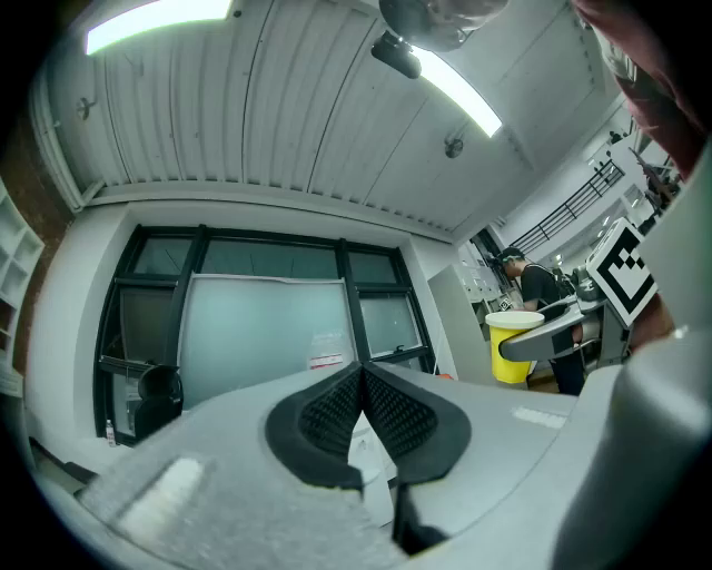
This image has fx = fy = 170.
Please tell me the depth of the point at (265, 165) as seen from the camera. ~137.0 centimeters
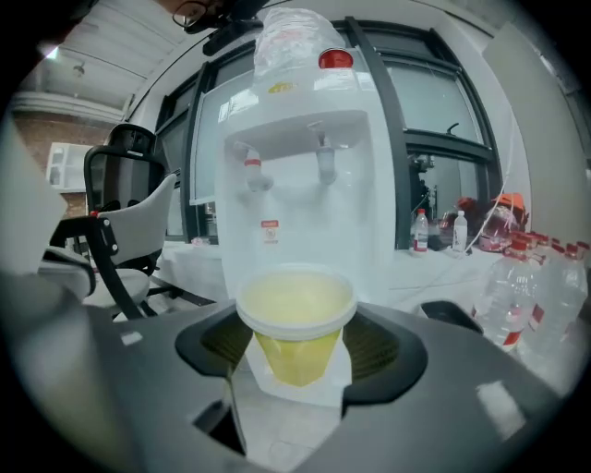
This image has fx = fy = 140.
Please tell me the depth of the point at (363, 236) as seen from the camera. ~20.6 centimeters
